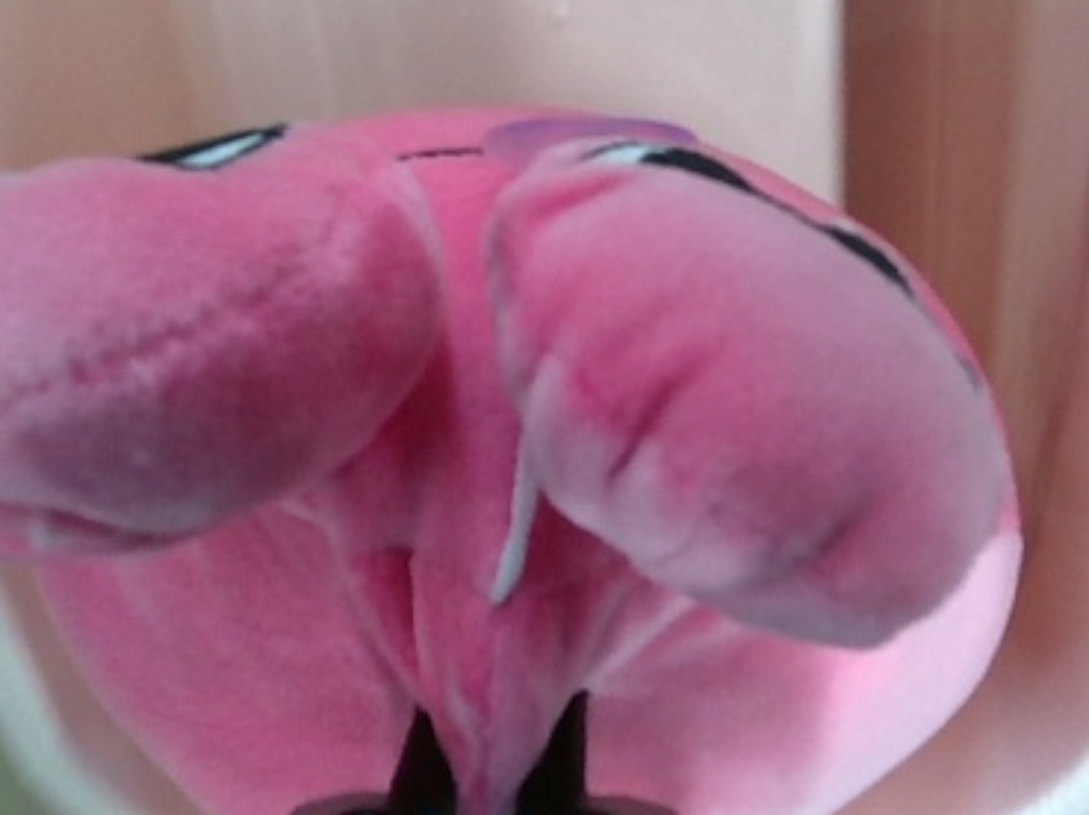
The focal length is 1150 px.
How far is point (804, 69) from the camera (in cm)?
30.4
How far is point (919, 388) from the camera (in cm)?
10.5
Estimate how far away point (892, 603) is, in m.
0.102
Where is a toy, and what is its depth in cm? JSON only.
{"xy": [476, 417], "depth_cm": 13.3}
